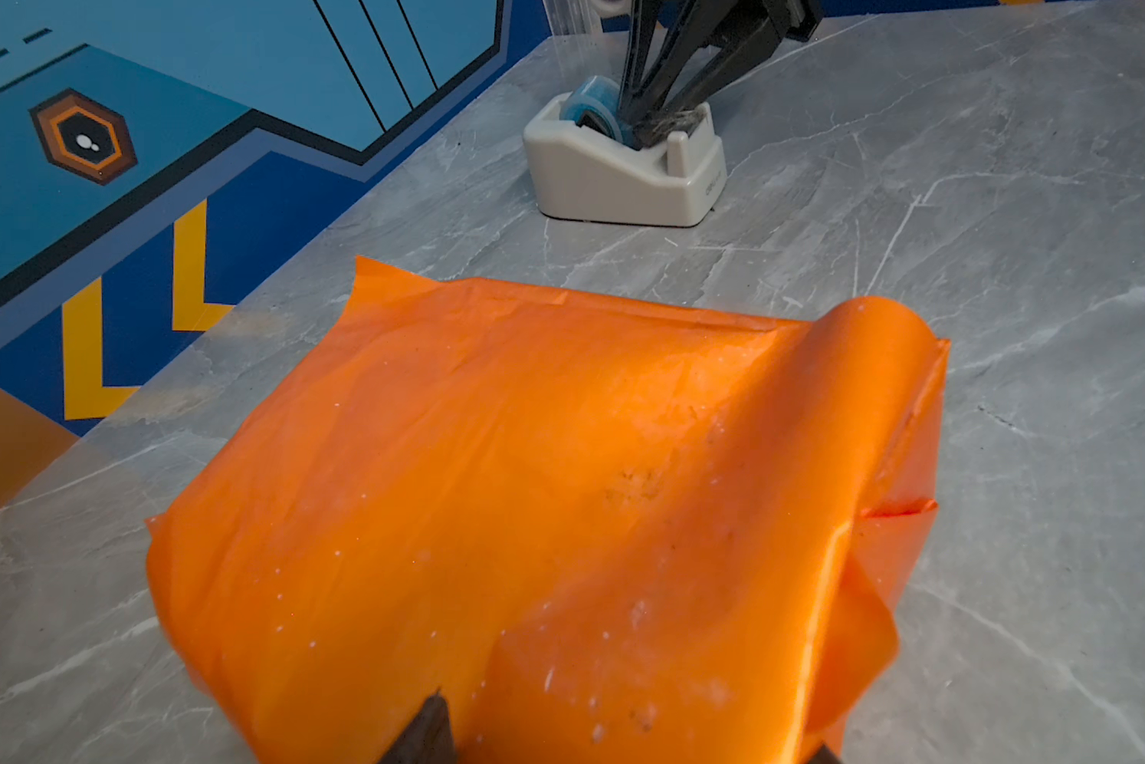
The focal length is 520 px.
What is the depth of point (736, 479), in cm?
9.7
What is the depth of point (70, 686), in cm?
22.1
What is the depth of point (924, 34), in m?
0.360
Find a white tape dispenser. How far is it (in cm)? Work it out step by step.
Location: (607, 182)
Edges: (523, 143), (725, 158)
Size in pixels = sqrt((725 - 523)**2 + (158 - 143)**2) = 203 px
Real size ~ 12.0 cm
Distance = focal length * real size / size in pixels = 520 * 12.0 / 203 = 30.7 cm
